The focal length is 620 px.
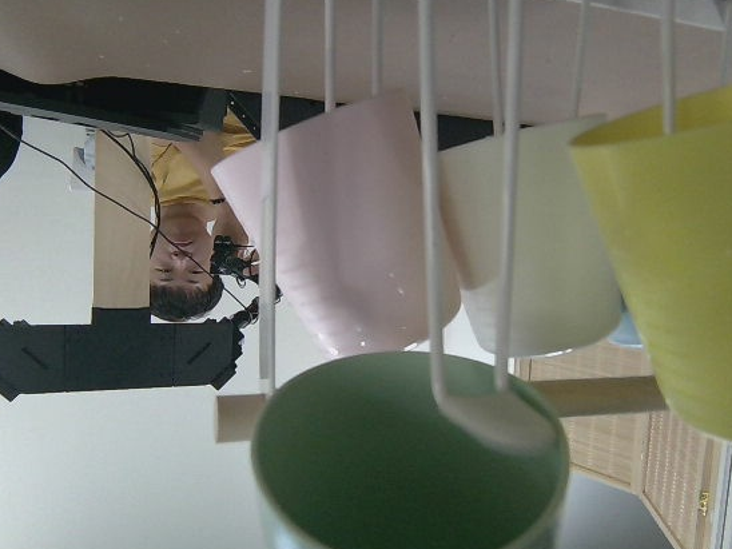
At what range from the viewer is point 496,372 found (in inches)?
6.08

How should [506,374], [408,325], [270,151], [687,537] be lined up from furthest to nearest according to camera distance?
[687,537] → [408,325] → [270,151] → [506,374]

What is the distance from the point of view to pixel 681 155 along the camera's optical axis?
135 millimetres

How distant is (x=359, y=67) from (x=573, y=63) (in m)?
0.15

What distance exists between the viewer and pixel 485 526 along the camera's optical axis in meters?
0.16

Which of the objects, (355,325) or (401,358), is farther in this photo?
(355,325)

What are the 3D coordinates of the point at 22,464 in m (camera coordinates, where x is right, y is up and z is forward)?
(-1.271, -0.701, 2.287)

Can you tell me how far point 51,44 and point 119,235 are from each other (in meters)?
0.72

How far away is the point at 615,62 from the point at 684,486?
1373 millimetres

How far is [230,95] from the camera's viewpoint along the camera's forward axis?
0.58m

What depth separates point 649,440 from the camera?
168.9 centimetres

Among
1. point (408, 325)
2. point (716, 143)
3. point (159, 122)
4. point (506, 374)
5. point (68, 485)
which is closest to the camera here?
point (716, 143)

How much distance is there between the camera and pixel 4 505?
229.0 centimetres

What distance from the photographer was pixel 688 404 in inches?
6.77

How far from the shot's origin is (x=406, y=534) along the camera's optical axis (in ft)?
0.55

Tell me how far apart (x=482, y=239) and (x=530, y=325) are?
0.04 m

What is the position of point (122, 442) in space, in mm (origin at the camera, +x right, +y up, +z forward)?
(-932, -644, 2374)

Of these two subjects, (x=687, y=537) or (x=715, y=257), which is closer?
(x=715, y=257)

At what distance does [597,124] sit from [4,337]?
1.11m

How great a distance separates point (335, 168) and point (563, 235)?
82 mm

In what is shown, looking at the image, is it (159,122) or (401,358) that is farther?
(159,122)

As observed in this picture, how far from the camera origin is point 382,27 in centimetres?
36.0

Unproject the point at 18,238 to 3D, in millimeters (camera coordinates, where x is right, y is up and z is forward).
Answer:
(-1211, 126, 2157)
